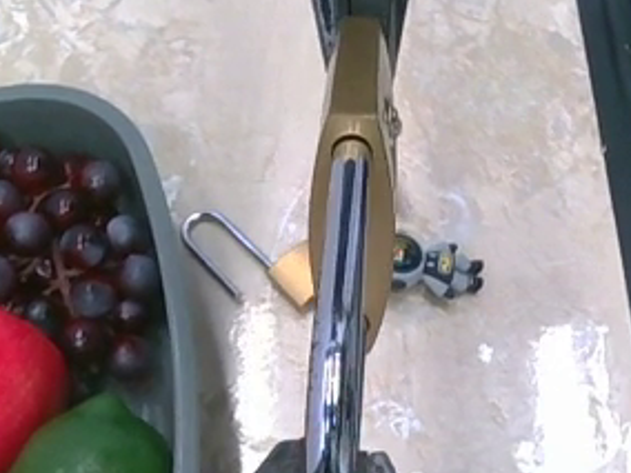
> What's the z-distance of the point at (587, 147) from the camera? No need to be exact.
45 cm
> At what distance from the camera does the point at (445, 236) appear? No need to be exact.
43 cm
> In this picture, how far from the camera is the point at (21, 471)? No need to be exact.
32 cm
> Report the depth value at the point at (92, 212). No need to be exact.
40 cm
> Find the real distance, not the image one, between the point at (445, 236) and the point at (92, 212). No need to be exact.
17 cm
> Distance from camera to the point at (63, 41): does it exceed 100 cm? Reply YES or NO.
NO
